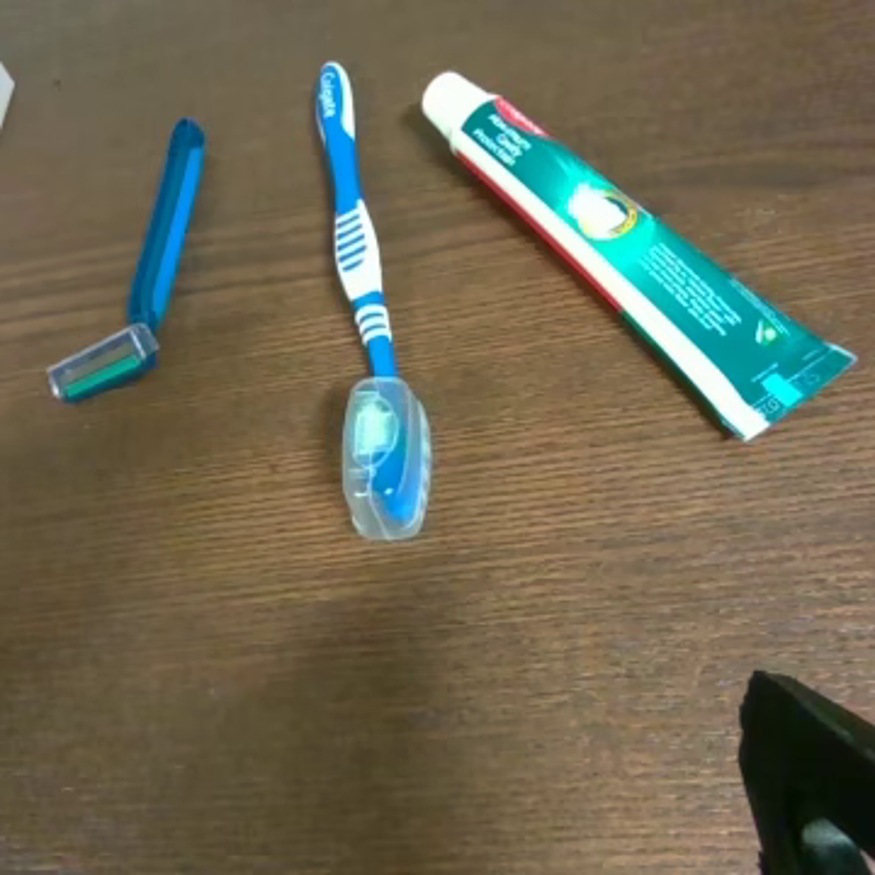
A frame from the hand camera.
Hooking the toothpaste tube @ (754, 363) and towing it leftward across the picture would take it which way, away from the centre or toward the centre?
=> toward the centre
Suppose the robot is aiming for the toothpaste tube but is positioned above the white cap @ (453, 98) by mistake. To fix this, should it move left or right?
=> right
